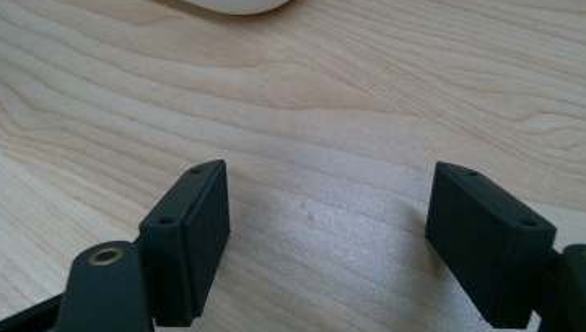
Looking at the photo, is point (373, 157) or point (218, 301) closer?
point (218, 301)

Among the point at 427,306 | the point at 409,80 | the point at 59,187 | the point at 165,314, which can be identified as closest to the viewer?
the point at 165,314

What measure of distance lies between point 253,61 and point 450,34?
8.4 cm

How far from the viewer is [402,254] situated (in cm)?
10.2

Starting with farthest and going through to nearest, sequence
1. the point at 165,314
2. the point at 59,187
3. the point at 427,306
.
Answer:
the point at 59,187, the point at 427,306, the point at 165,314

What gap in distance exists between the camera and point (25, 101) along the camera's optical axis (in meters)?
0.133

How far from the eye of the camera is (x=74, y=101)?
0.437 ft

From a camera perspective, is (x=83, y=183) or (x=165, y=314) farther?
(x=83, y=183)

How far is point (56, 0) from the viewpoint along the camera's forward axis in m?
0.164

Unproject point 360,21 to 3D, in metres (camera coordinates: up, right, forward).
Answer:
(0.062, 0.029, 0.154)

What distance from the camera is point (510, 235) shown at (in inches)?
2.51

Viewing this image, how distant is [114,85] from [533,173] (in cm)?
15.3

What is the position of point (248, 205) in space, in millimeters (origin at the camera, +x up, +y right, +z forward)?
(-12, -14, 110)

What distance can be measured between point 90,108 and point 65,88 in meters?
0.015

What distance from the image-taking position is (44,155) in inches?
4.77

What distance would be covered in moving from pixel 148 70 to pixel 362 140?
8.7cm

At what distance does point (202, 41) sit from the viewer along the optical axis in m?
0.148

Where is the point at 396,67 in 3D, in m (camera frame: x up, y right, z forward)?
(0.039, 0.041, 0.140)

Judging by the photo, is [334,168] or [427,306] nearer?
[427,306]

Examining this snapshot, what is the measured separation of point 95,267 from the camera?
61 millimetres

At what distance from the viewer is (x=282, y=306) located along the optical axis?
0.095 meters

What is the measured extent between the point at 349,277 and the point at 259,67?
0.284 feet

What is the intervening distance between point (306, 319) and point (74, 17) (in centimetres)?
15.9
